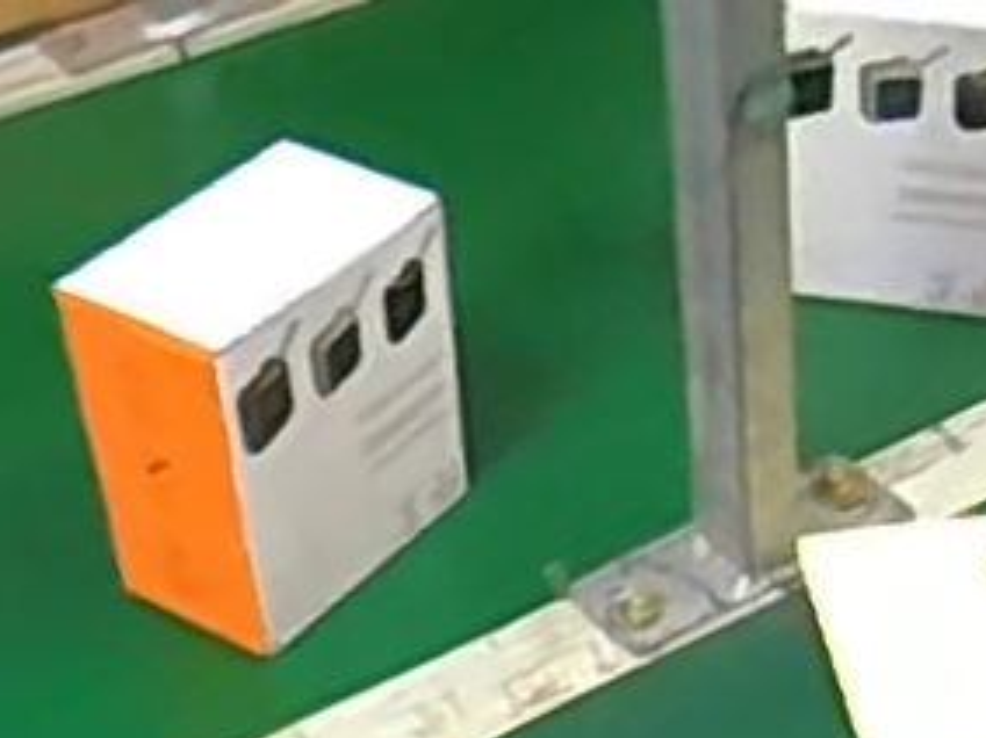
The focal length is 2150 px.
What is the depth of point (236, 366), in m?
0.618
